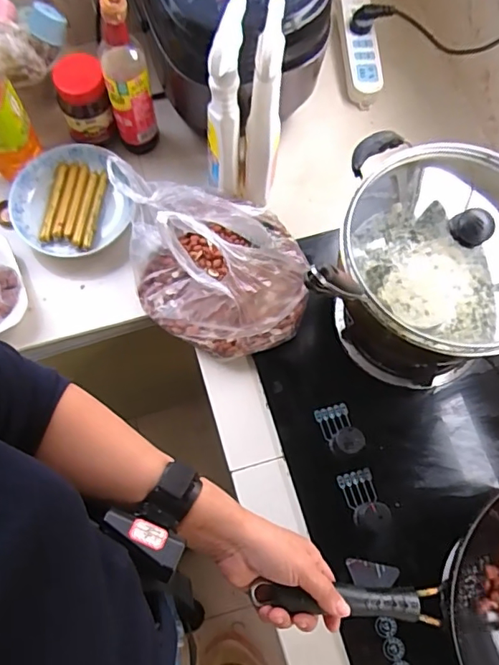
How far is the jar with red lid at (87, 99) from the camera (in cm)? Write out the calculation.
Edges: (73, 52), (96, 145)
True size ≈ 14.5 cm
Size in pixels = sqrt((96 - 73)^2 + (145 - 52)^2) = 96 px
Focal length ≈ 510 px
Distance from the camera = focal length * true size / size in pixels = 510 * 14.5 / 96 = 77.0 cm
